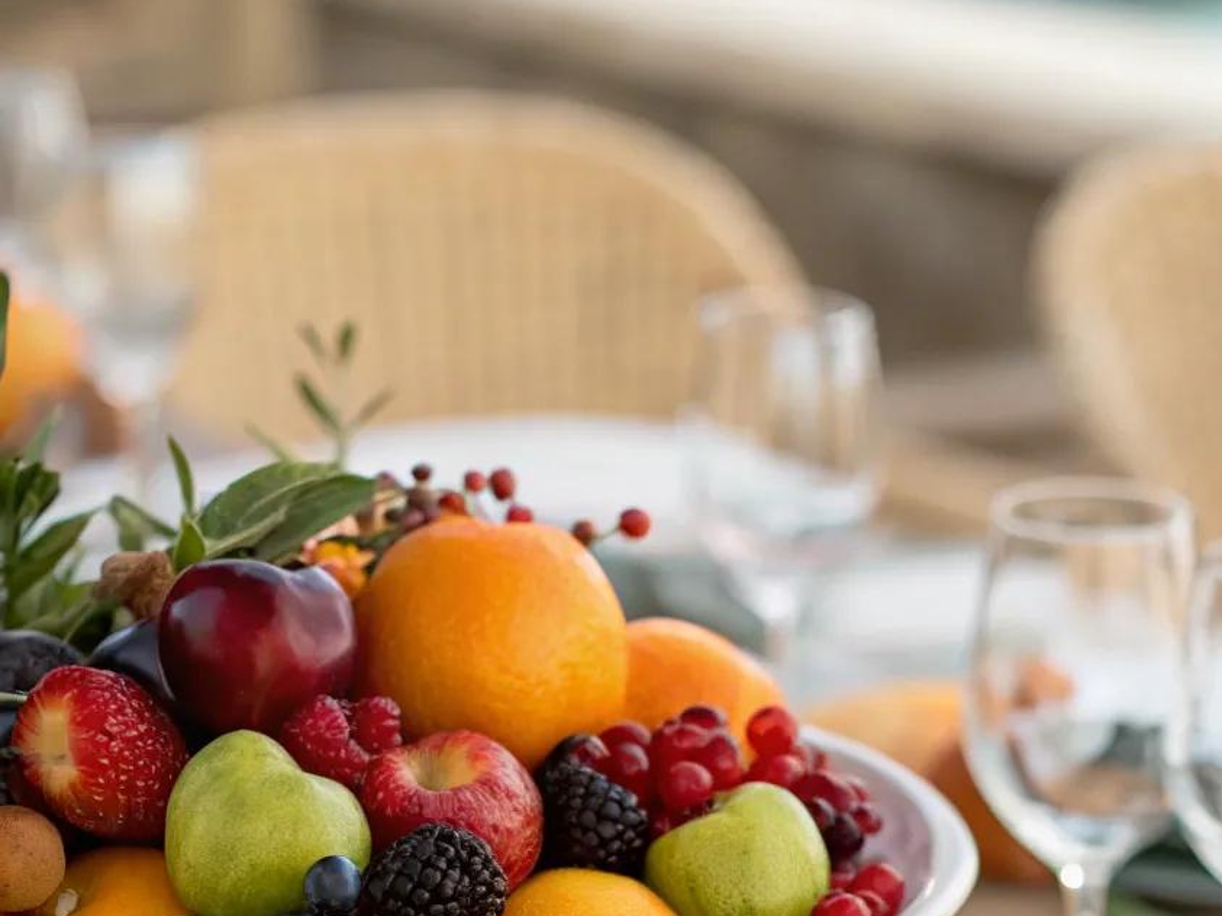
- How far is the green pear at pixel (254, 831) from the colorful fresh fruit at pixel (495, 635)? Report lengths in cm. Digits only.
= 10.1
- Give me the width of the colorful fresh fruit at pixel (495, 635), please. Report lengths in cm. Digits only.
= 7.3
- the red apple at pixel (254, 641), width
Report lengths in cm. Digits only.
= 5.0
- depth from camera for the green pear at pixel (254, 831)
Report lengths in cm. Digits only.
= 118.8
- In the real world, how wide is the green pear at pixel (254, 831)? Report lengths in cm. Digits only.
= 4.9
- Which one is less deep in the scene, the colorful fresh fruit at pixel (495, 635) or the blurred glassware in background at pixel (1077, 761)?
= colorful fresh fruit
